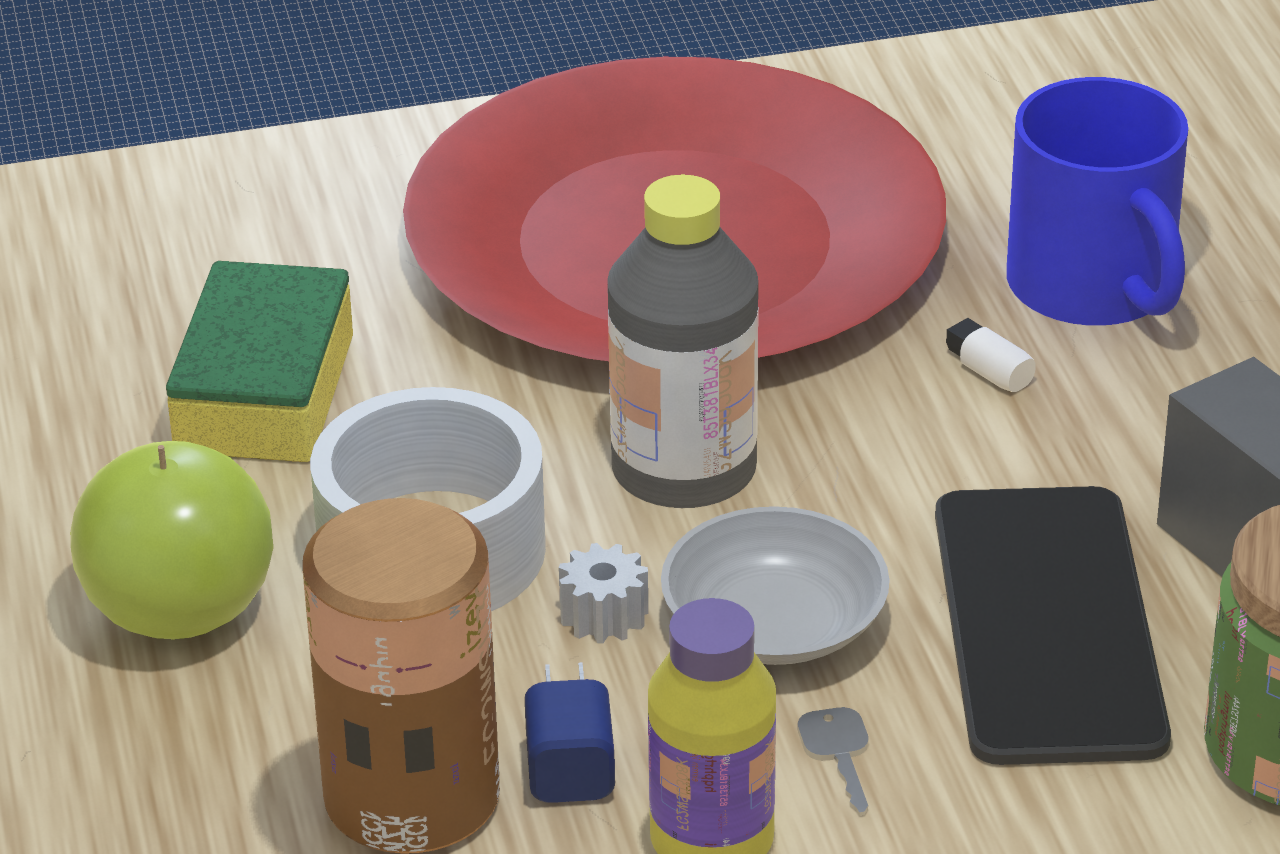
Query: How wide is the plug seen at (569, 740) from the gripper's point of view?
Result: Approximately 0.03 metres.
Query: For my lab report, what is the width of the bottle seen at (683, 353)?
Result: Approximately 0.06 metres.
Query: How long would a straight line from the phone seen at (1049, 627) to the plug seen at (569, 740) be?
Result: Approximately 0.21 metres.
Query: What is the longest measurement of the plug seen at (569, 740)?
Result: Approximately 0.05 metres.
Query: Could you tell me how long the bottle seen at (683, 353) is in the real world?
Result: Approximately 0.14 metres.
